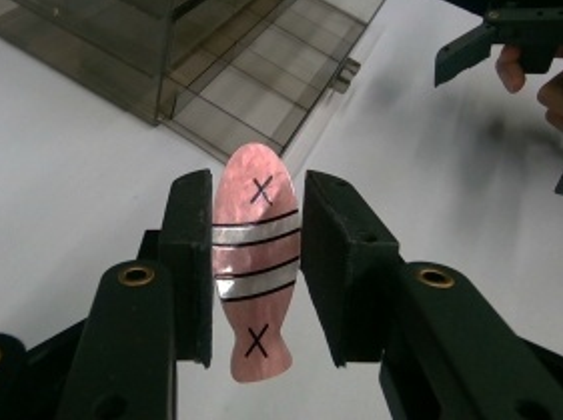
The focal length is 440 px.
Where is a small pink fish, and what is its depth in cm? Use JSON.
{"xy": [257, 215], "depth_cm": 9.9}
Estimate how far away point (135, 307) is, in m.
0.063
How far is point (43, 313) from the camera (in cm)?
17.7
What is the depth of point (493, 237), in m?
0.261
